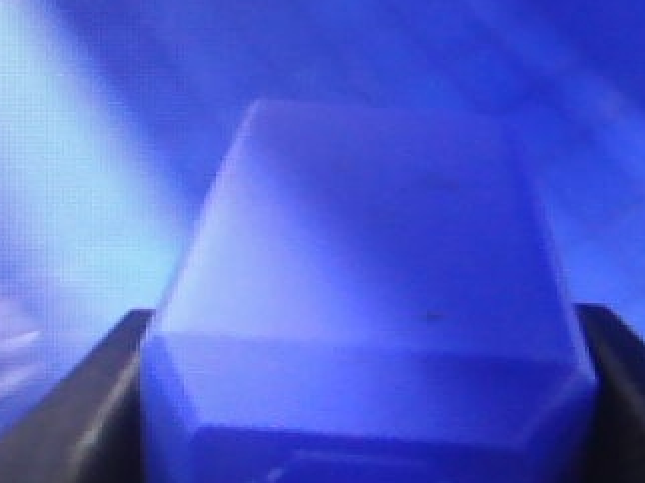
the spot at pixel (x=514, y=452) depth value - 3.5 inches
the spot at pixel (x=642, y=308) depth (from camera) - 14.5 inches
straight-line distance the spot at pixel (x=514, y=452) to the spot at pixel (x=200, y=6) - 14.1 inches
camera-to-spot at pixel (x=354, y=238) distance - 4.4 inches
